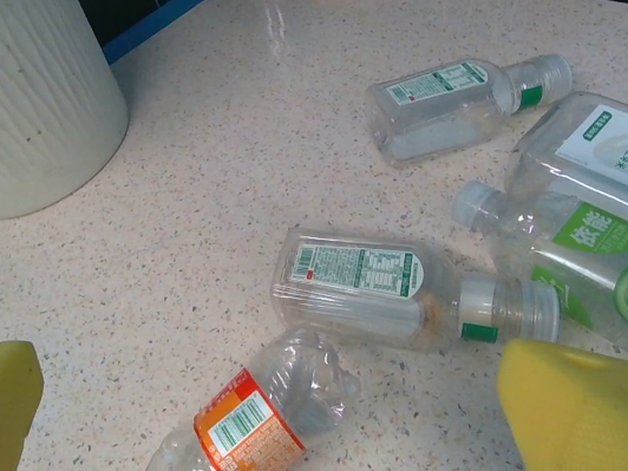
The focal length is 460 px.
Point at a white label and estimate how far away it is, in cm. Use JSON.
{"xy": [462, 76], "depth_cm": 36.3}
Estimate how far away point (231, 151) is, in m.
0.458
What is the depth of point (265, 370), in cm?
25.6
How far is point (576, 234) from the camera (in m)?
0.263
